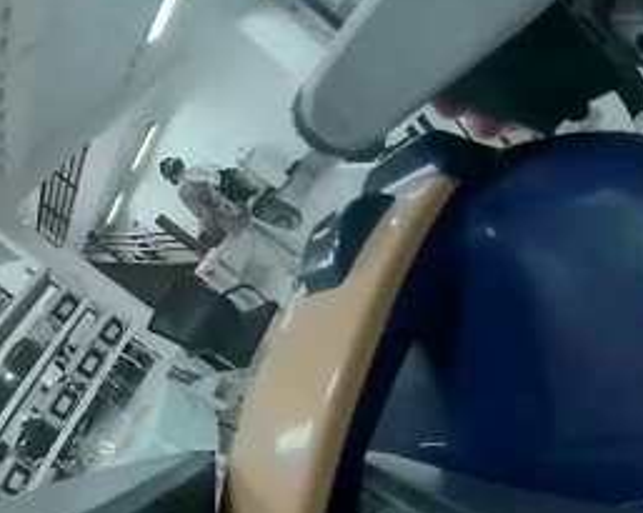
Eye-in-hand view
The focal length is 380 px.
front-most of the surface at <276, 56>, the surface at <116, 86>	the surface at <116, 86>
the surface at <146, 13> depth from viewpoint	324 cm
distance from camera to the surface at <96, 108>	368 cm
